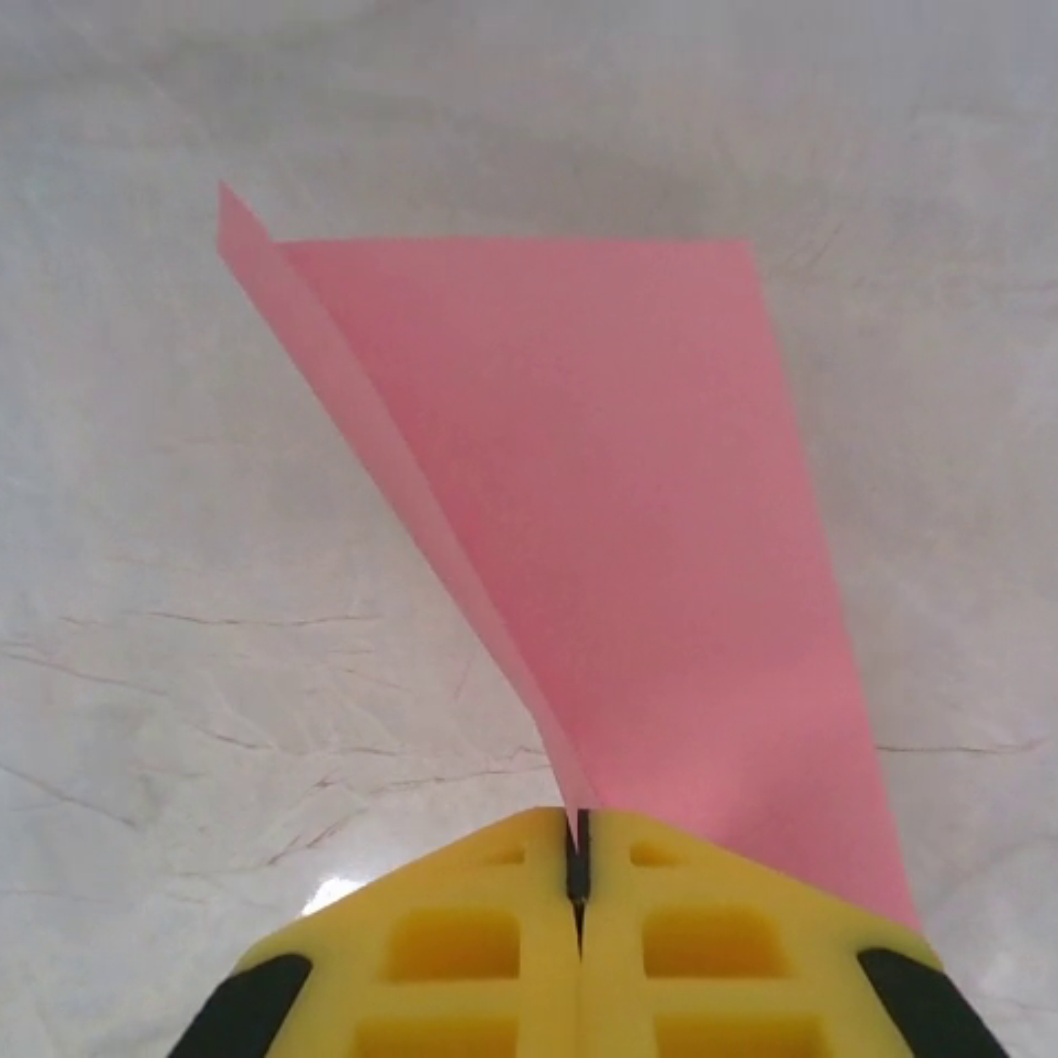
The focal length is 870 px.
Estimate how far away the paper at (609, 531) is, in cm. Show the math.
Real span ≈ 7.2 cm
Endpoints: (470, 619), (792, 416)
Apparent span = sqrt((792 - 470)^2 + (619 - 416)^2) = 381 px
Distance = focal length * real span / apparent span = 870 * 7.2 / 381 = 16.4 cm
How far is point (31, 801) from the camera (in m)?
0.168
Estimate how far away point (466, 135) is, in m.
0.160
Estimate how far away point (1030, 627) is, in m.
0.164
